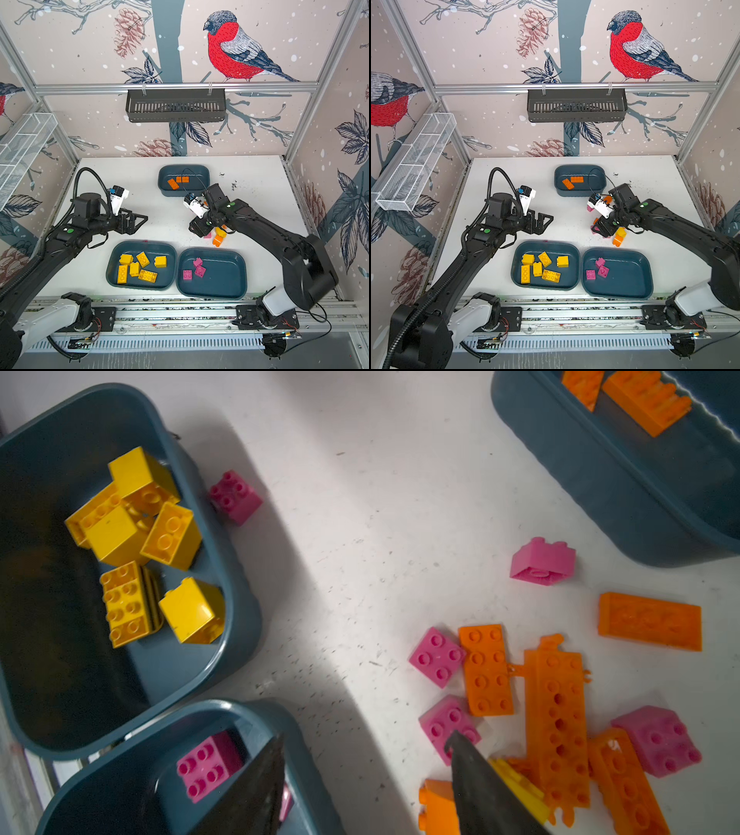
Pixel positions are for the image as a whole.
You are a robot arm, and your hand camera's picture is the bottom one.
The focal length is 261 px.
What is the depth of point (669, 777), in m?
0.19
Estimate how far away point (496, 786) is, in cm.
6.8
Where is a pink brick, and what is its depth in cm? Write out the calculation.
Position in the image: (439, 719)
Opposite edges: (431, 742), (470, 716)
Span in the image = √((470 - 431)² + (742 - 716)²) = 47 px
True span ≈ 3.4 cm
Distance from the camera = focal length · true span / span in the image = 261 · 3.4 / 47 = 18.9 cm
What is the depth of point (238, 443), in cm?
26.5
